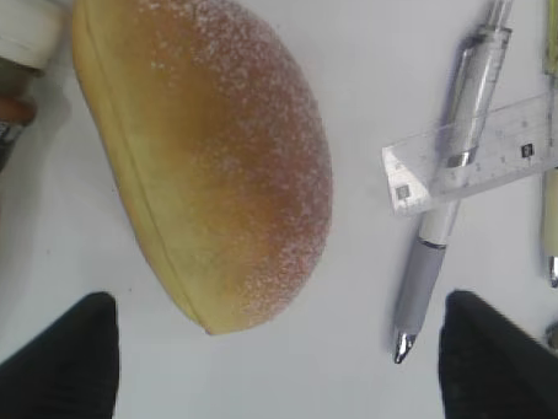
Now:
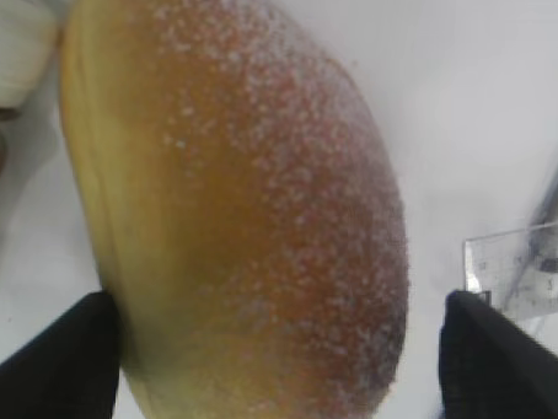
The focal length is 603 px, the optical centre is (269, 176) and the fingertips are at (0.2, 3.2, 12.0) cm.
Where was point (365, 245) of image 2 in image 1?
[289, 114]
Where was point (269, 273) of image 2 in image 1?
[230, 138]
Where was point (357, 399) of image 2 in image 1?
[304, 224]
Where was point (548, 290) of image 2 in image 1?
[453, 181]
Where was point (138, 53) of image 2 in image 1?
[125, 14]
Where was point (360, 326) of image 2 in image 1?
[296, 169]
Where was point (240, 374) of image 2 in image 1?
[223, 216]
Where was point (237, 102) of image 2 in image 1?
[194, 34]
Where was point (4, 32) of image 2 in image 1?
[32, 14]
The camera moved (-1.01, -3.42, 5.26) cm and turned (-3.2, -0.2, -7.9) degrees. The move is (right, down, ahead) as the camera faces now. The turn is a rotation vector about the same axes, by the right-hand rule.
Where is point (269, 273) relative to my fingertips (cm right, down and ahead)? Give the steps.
In image 1: (230, 138)
Lens distortion: small
With the camera's turn undone = (230, 138) rotated by (3.2, 0.2, 7.9) degrees = (240, 99)
Disparity in y = 99 - 273 = -174 px
Pixels from centre = 99 - 176 = -77 px
Depth = (focal length * move down - pixels from centre * move ahead) / disparity = (603 * (-3.42) - (-77) * 5.26) / (-174) = (-2062.26 - (-405.02)) / (-174) = -1657.24 / (-174) = 9.5 cm
Right of the camera = (x - centre x) * depth / focal length = (269 - 269) * 9.5 / 603 = 0.0 cm
Down from the camera = (y - centre y) * depth / focal length = (273 - 176) * 9.5 / 603 = 1.5 cm
Offset = (right, down, depth) - fingertips = (0.0, 1.5, 9.5) - (0.2, 3.2, 12.0) = (-0.2, -1.7, -2.5) cm
Is that point where the fingertips would close? no
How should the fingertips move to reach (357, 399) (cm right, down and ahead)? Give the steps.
In image 1: (304, 224)
Lens distortion: small
With the camera's turn undone = (304, 224) rotated by (3.2, 0.2, 7.9) degrees = (301, 195)
Disparity in y = 195 - 399 = -204 px
Pixels from centre = 195 - 176 = 19 px
Depth = (focal length * move down - pixels from centre * move ahead) / disparity = (603 * (-3.42) - 19 * 5.26) / (-204) = (-2062.26 - 99.94) / (-204) = -2162.2 / (-204) = 10.6 cm
Right of the camera = (x - centre x) * depth / focal length = (357 - 269) * 10.6 / 603 = 1.5 cm
Down from the camera = (y - centre y) * depth / focal length = (399 - 176) * 10.6 / 603 = 3.9 cm
Offset = (right, down, depth) - fingertips = (1.5, 3.9, 10.6) - (0.2, 3.2, 12.0) = (1.3, 0.7, -1.4) cm
Is that point where the fingertips would close? yes
